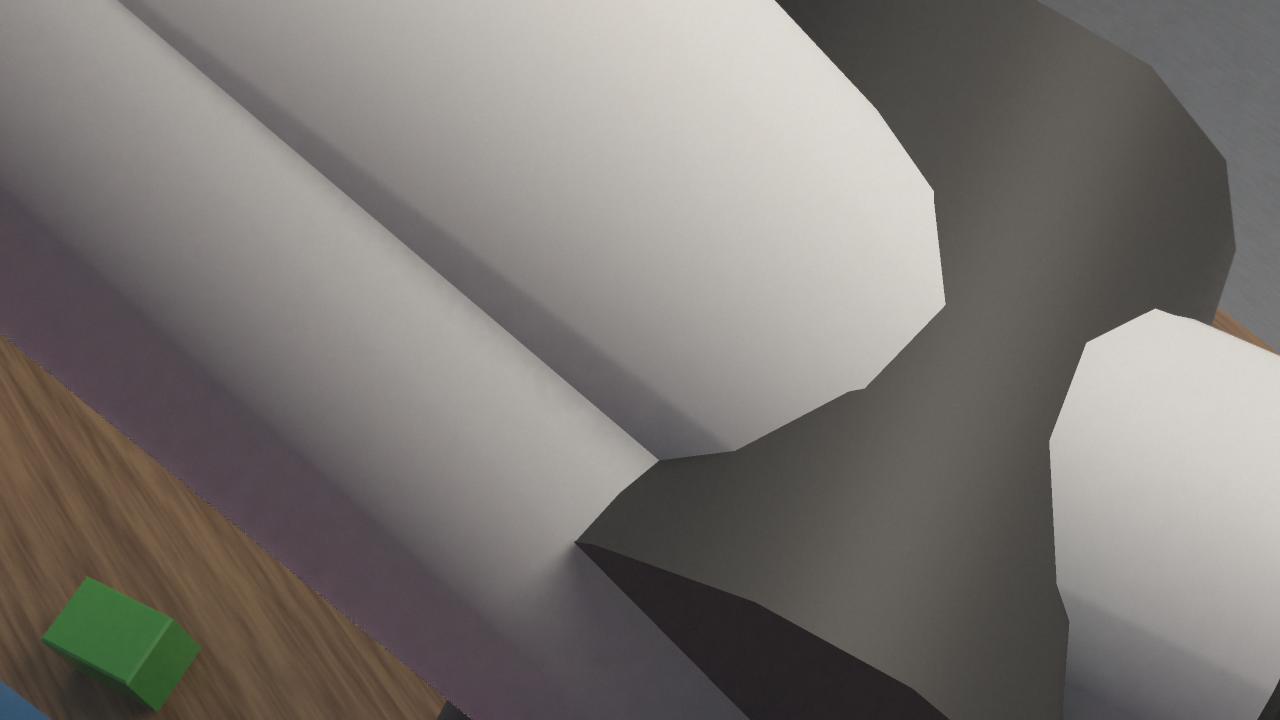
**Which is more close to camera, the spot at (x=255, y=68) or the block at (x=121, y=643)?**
the spot at (x=255, y=68)

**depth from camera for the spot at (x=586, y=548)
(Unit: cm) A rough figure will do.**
approximately 20 cm

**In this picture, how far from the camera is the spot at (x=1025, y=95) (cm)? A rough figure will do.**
approximately 23 cm

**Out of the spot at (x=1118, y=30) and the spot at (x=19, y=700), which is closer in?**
the spot at (x=19, y=700)

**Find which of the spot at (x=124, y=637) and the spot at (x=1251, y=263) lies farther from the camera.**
the spot at (x=1251, y=263)

